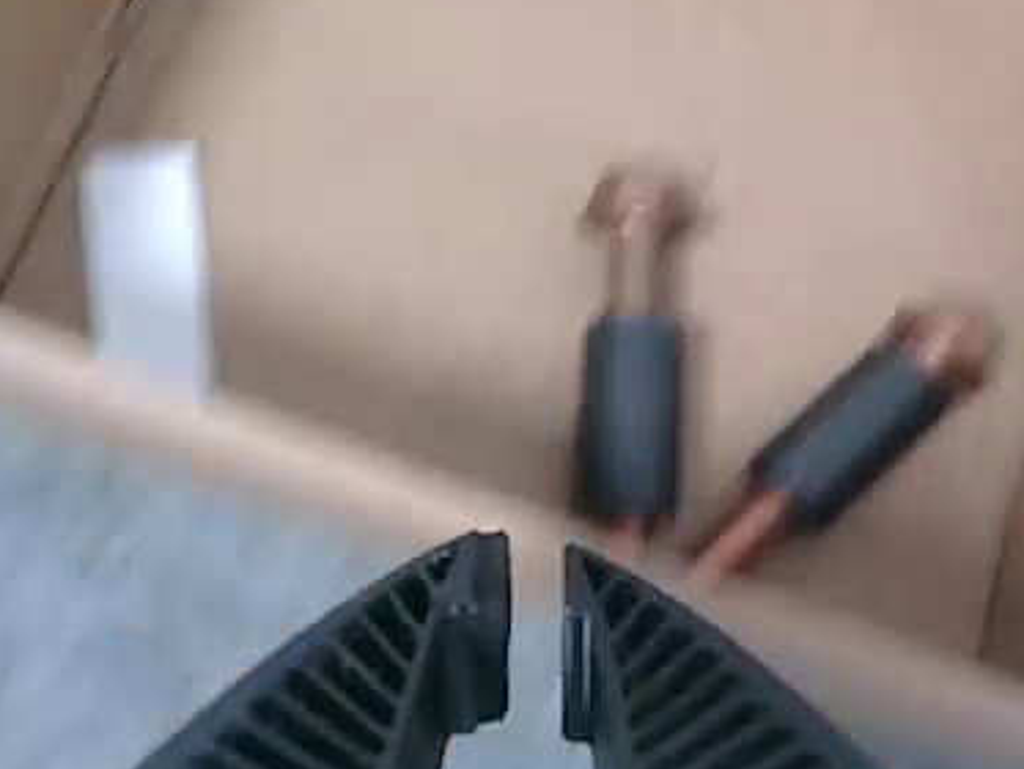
### What's the distance to the dark grey cylindrical metal sleeve located at (632,358) from the camera position? Give it in metres.
It's roughly 0.21 metres from the lens.

### The dark grey cylindrical metal sleeve located at (632,358) length? Give it in metres.
About 0.03 metres.

### Estimate the dark grey cylindrical metal sleeve located at (632,358)'s real width, not how big it looks in the image. Give it in metres.
0.02 metres

